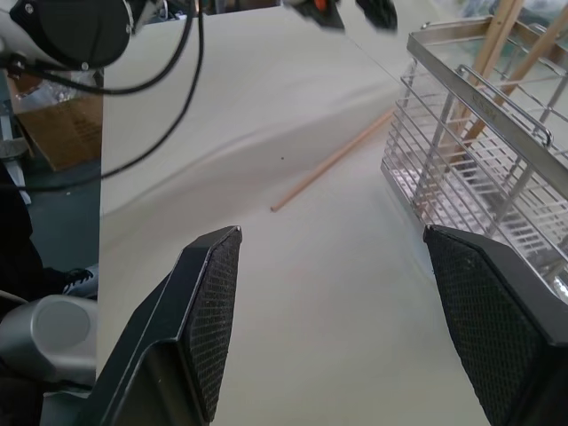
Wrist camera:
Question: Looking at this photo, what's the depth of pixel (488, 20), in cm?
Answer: 25.4 cm

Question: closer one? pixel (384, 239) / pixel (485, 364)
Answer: Pixel (485, 364)

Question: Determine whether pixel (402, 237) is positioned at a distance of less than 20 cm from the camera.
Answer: No

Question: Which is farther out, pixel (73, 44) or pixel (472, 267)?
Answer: Pixel (73, 44)

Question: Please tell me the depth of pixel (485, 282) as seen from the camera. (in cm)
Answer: 7.0 cm

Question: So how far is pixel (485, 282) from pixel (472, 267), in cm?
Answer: 0.5 cm

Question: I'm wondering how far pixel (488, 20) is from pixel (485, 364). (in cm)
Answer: 27.5 cm

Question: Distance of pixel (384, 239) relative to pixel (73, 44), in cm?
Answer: 27.1 cm

